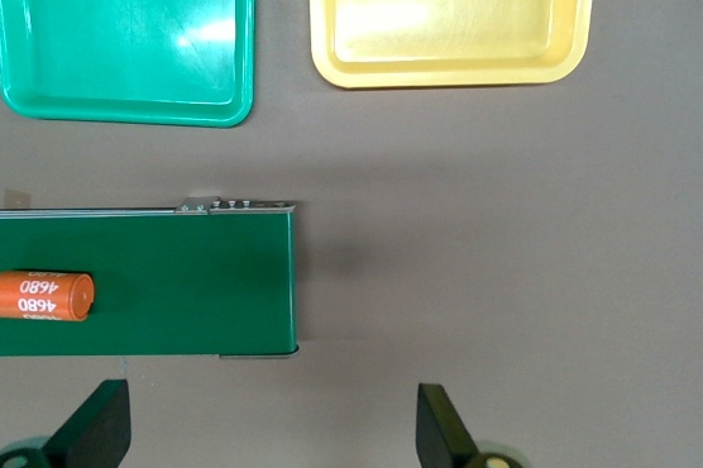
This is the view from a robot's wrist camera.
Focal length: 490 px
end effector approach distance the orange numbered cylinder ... 29 cm.
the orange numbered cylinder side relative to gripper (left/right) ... Left.
